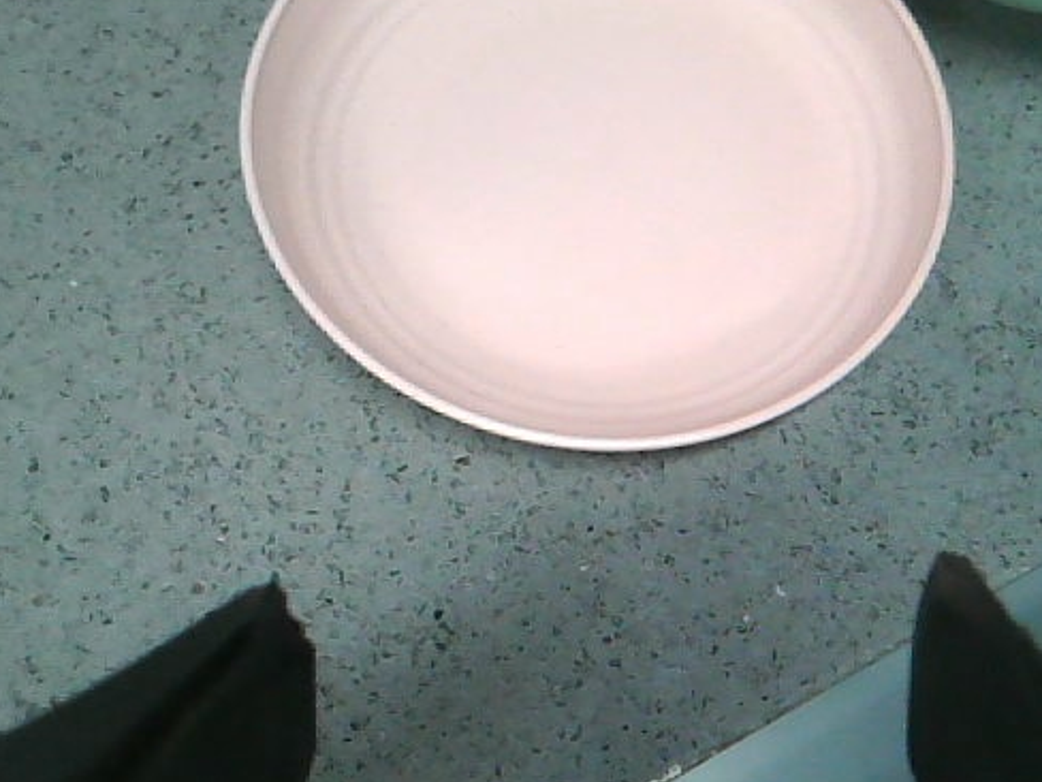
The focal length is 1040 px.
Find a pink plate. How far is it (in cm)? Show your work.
Location: (601, 208)
Edges: (255, 211), (946, 211)
Size in pixels = 946 − 255 = 691 px
True size ≈ 18.7 cm
Depth = focal length × true size / size in pixels = 1040 × 18.7 / 691 = 28.1 cm
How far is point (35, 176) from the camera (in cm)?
30.4
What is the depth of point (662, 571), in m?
0.28
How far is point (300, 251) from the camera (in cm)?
28.2
